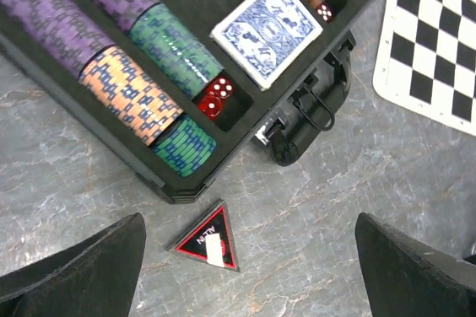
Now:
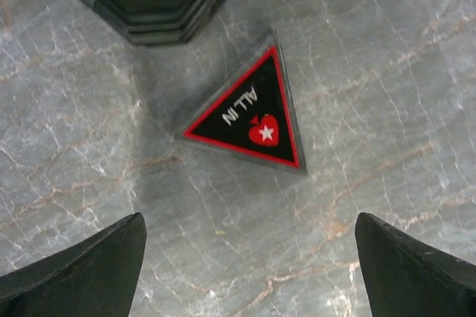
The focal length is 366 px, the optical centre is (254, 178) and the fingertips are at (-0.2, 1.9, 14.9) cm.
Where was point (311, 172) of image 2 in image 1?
[241, 272]
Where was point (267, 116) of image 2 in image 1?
[219, 240]
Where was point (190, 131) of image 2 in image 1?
[179, 247]
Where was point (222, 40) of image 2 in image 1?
[197, 202]
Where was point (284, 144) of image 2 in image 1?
[228, 255]
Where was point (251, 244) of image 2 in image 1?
out of view
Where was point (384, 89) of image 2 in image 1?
[274, 228]
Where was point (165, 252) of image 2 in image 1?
out of view
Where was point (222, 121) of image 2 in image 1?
[196, 242]
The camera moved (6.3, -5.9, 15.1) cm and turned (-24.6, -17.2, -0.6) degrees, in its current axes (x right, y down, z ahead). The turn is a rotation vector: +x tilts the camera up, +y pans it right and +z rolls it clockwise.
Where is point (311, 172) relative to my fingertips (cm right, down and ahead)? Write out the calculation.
In image 1: (241, 272)
Lens distortion: small
Without the rotation = (241, 272) rotated by (24.6, 17.2, 0.6) degrees = (354, 112)
Parallax in y = 112 - 172 = -60 px
Pixels from centre = 112 - 178 = -66 px
Depth = (focal length * move down - pixels from centre * move ahead) / parallax = (366 * (-5.9) - (-66) * 15.1) / (-60) = (-2159.4 - (-996.6)) / (-60) = -1162.8 / (-60) = 19.4 cm
Right of the camera = (x - centre x) * depth / focal length = (311 - 254) * 19.4 / 366 = 3.0 cm
Down from the camera = (y - centre y) * depth / focal length = (172 - 178) * 19.4 / 366 = -0.3 cm
Offset = (right, down, depth) - fingertips = (3.0, -0.3, 19.4) - (-0.2, 1.9, 14.9) = (3.2, -2.2, 4.5) cm
Is that point where the fingertips would close? no
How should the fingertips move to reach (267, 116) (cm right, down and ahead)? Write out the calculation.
In image 1: (219, 240)
Lens distortion: small
Without the rotation = (219, 240) rotated by (24.6, 17.2, 0.6) degrees = (332, 79)
Parallax in x = 332 - 267 = 65 px
Pixels from centre = 332 - 254 = 78 px
Depth = (focal length * move right - pixels from centre * move ahead) / parallax = (366 * 6.3 - 78 * 15.1) / 65 = (2305.8 - 1177.8) / 65 = 1128 / 65 = 17.4 cm
Right of the camera = (x - centre x) * depth / focal length = (267 - 254) * 17.4 / 366 = 0.6 cm
Down from the camera = (y - centre y) * depth / focal length = (116 - 178) * 17.4 / 366 = -2.9 cm
Offset = (right, down, depth) - fingertips = (0.6, -2.9, 17.4) - (-0.2, 1.9, 14.9) = (0.8, -4.8, 2.5) cm
Is that point where the fingertips would close? no
